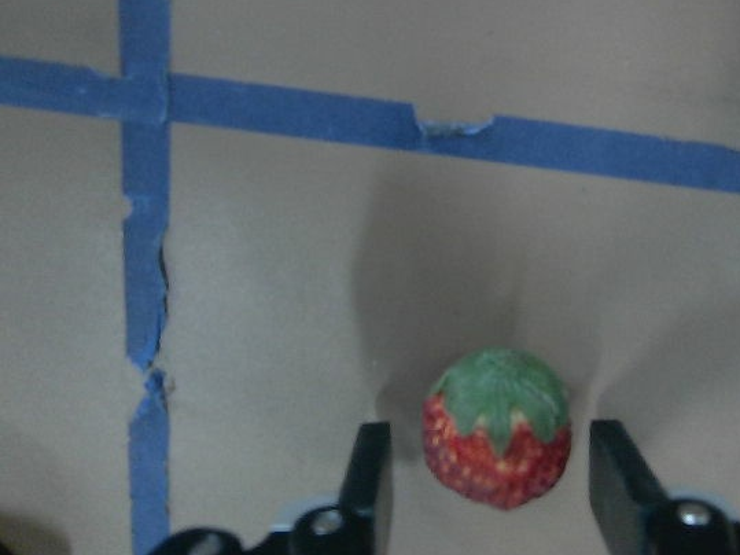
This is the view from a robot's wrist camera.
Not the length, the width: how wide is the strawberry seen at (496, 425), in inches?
~1.3 inches.
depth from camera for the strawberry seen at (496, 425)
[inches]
~5.3 inches.
